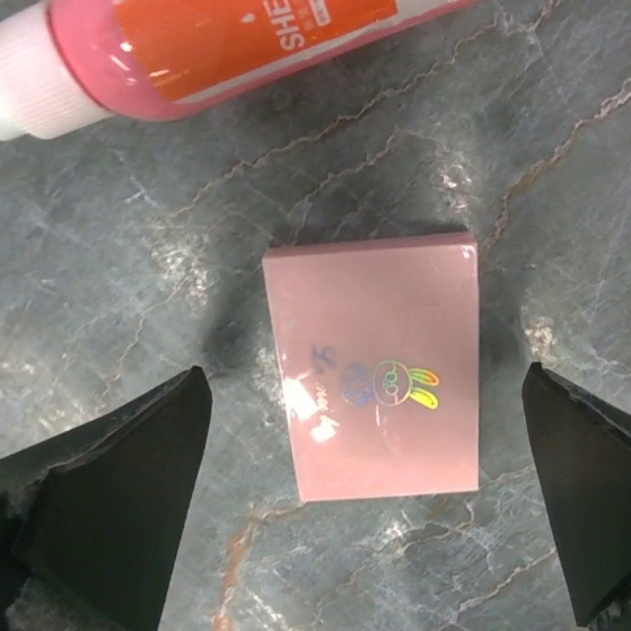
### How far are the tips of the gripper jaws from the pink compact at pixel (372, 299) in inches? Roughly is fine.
1 inch.

